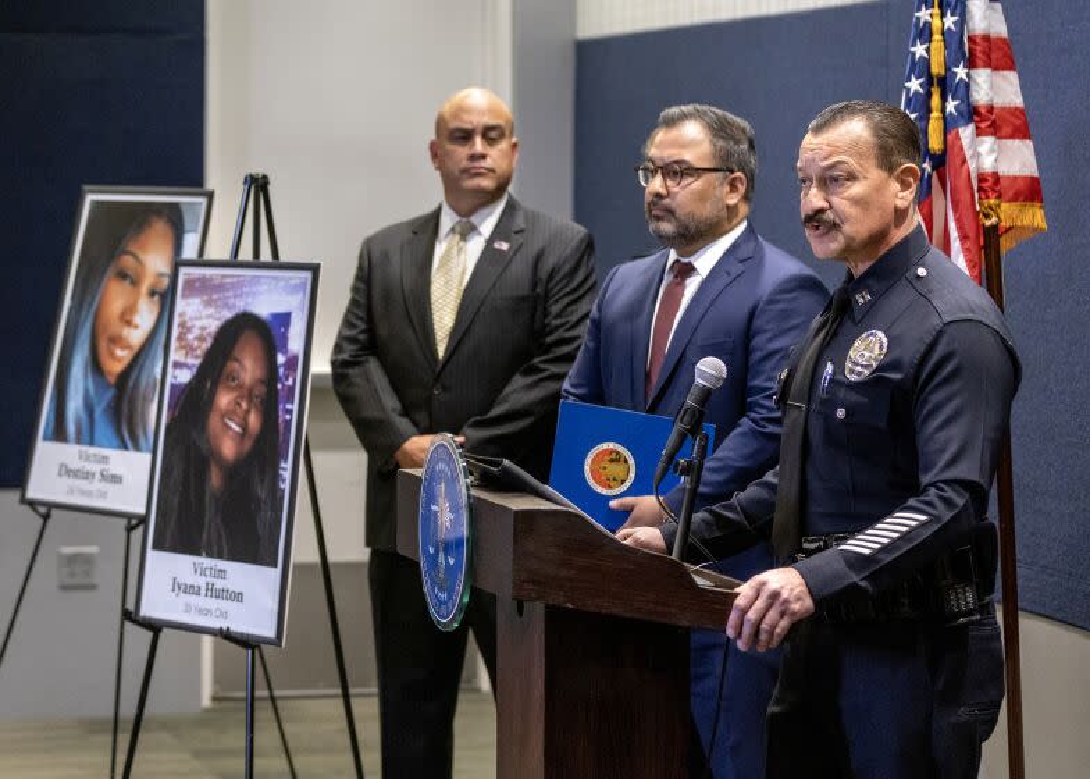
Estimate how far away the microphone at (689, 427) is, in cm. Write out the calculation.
Edges: (718, 358), (653, 487)
Actual size parallel to the image plane ≈ 21.0 cm
Size in the image = sqrt((718 - 653)^2 + (487 - 358)^2) = 144 px
Focal length ≈ 3210 px
Distance from the camera = focal length * actual size / size in the image = 3210 * 21.0 / 144 = 468.1 cm
